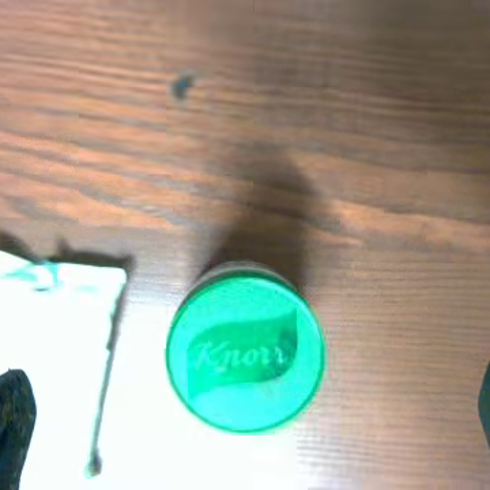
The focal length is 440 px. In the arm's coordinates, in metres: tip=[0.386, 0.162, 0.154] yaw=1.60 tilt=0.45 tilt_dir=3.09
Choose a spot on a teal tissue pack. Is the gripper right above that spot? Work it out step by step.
Teal tissue pack: at (42, 354)
Where the gripper would land: (242, 333)
Offset right in the picture: about -0.107 m
Offset up in the picture: about -0.023 m
Picture right, in the arm's axes = (cos(yaw), sin(yaw)) = (cos(1.60), sin(1.60)) = (-0.029, 1.000)
Picture up, in the arm's axes = (-sin(yaw), cos(yaw)) = (-1.000, -0.029)
Move = offset right * picture right + offset up * picture up = -0.107 * (-0.029, 1.000) + (-0.023) * (-1.000, -0.029) = (0.026, -0.106) m
New position = tip + move = (0.386, 0.162) + (0.026, -0.106) = (0.412, 0.056) m
Distance to move = sqrt(0.026^2 + (-0.106)^2) = 0.109 m
Lined up (within 0.02 m)? 0.109 >= 0.02, so no
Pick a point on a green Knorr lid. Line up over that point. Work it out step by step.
Green Knorr lid: at (245, 351)
Where the gripper would land: (242, 333)
Offset right in the picture: about 0.001 m
Offset up in the picture: about -0.007 m
Picture right, in the arm's axes = (cos(yaw), sin(yaw)) = (cos(1.60), sin(1.60)) = (-0.029, 1.000)
Picture up, in the arm's axes = (-sin(yaw), cos(yaw)) = (-1.000, -0.029)
Move = offset right * picture right + offset up * picture up = 0.001 * (-0.029, 1.000) + (-0.007) * (-1.000, -0.029) = (0.007, 0.001) m
New position = tip + move = (0.386, 0.162) + (0.007, 0.001) = (0.393, 0.163) m
Distance to move = sqrt(0.007^2 + 0.001^2) = 0.007 m
Lined up before the move (within 0.02 m)? 0.007 < 0.02, so yes
